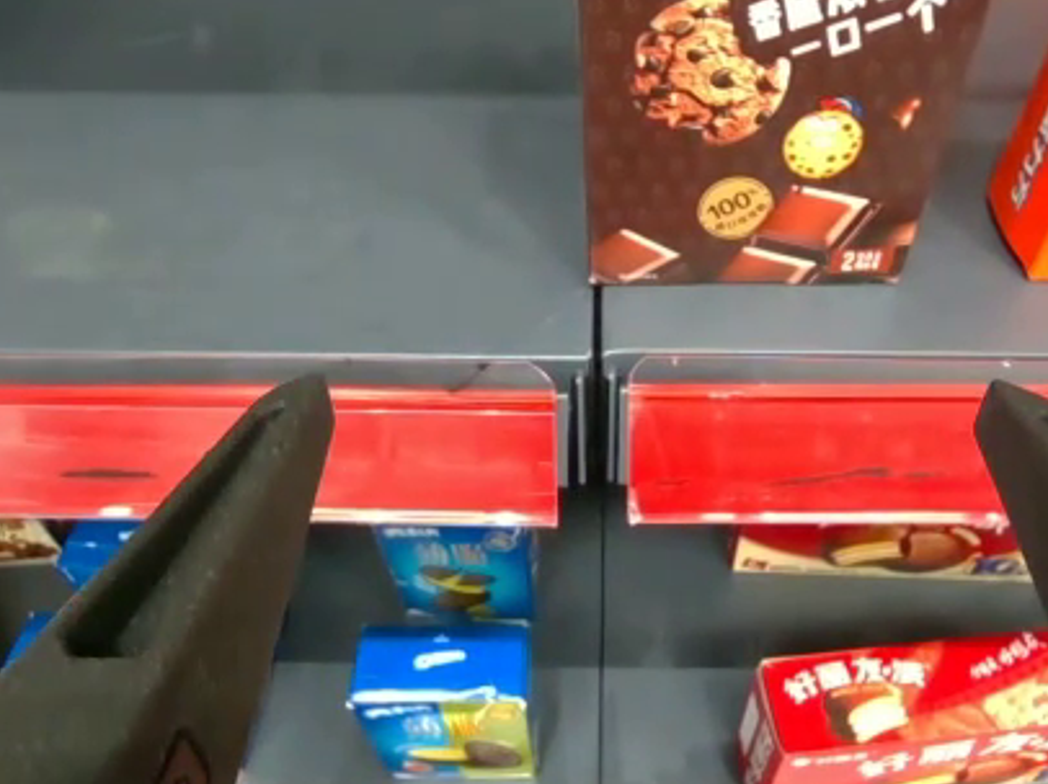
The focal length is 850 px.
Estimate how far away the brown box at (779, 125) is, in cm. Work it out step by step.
True size ≈ 8.7 cm
Edge pixels: (587, 125), (948, 125)
Size in pixels = 948 - 587 = 361 px
Distance from the camera = focal length · true size / size in pixels = 850 · 8.7 / 361 = 20.5 cm
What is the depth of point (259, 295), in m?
0.242
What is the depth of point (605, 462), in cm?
23.7
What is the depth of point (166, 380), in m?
0.230
